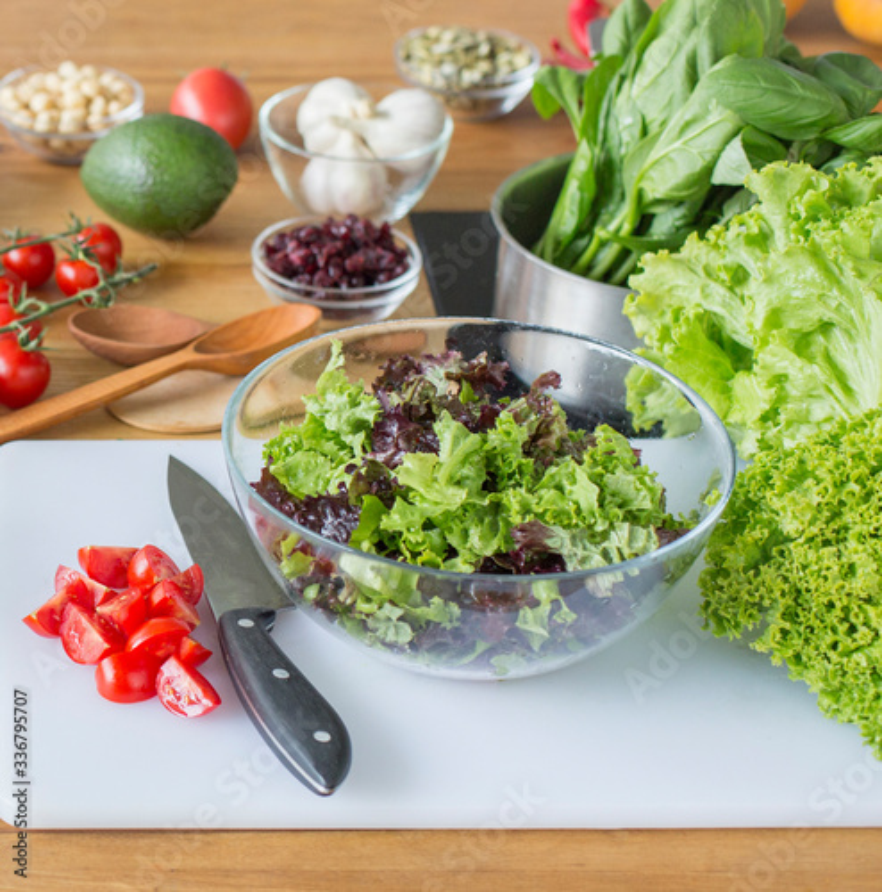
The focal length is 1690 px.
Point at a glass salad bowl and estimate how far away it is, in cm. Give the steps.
Location: (481, 600)
Opposite edges: (234, 489), (716, 514)
Apparent size = sqrt((716 - 234)^2 + (514 - 489)^2) = 483 px
Actual size: about 20.7 cm
Distance from the camera = focal length * actual size / apparent size = 1690 * 20.7 / 483 = 72.4 cm
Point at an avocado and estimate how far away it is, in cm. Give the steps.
Location: (161, 173)
Opposite edges: (81, 175), (238, 173)
Apparent size = sqrt((238 - 81)^2 + (175 - 173)^2) = 157 px
Actual size: about 9.7 cm
Distance from the camera = focal length * actual size / apparent size = 1690 * 9.7 / 157 = 104.4 cm
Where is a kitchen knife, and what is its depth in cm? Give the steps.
Location: (250, 637)
Opposite edges: (172, 455), (329, 794)
Apparent size = sqrt((329 - 172)^2 + (794 - 455)^2) = 374 px
Actual size: about 16.0 cm
Distance from the camera = focal length * actual size / apparent size = 1690 * 16.0 / 374 = 72.3 cm
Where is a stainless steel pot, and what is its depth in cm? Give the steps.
Location: (541, 277)
Opposite edges: (506, 181), (627, 348)
Apparent size = sqrt((627 - 506)^2 + (348 - 181)^2) = 206 px
Actual size: about 11.3 cm
Distance from the camera = focal length * actual size / apparent size = 1690 * 11.3 / 206 = 92.7 cm
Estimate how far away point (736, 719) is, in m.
0.740
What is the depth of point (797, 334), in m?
0.782
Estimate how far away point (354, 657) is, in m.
0.755
